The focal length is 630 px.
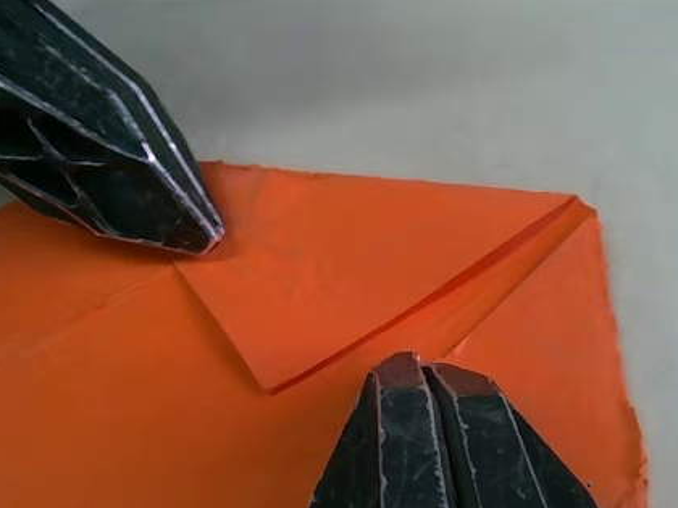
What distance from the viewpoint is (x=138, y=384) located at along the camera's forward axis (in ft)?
0.36

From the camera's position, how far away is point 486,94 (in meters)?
0.16

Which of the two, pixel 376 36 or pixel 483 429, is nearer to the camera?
pixel 483 429

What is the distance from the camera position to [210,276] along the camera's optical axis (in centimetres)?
12.2

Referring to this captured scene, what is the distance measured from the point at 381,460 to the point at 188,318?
6.2 cm

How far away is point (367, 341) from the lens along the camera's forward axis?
112 mm

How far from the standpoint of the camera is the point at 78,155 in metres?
0.11

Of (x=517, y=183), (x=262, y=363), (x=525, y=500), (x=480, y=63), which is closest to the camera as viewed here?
(x=525, y=500)

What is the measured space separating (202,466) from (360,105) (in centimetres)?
9.4

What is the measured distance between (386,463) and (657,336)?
0.250 feet

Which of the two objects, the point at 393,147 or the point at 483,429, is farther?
the point at 393,147

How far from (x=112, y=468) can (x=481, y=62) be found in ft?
0.43

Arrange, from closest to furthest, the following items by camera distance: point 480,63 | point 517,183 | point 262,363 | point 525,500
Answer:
point 525,500, point 262,363, point 517,183, point 480,63

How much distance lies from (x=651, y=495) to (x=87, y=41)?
12.2 centimetres

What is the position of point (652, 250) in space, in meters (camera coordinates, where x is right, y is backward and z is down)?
(0.066, -0.129, -0.001)

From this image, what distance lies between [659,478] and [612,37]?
0.417 ft

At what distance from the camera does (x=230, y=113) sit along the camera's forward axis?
0.508 ft

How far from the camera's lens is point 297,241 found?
0.13 meters

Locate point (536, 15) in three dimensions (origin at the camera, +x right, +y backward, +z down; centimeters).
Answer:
(5.7, -18.3, -6.8)

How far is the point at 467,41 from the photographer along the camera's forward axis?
175 mm

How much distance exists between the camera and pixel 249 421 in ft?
0.34

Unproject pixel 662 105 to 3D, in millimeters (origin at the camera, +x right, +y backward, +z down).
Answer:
(83, -158, -38)

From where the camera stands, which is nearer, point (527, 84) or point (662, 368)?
point (662, 368)
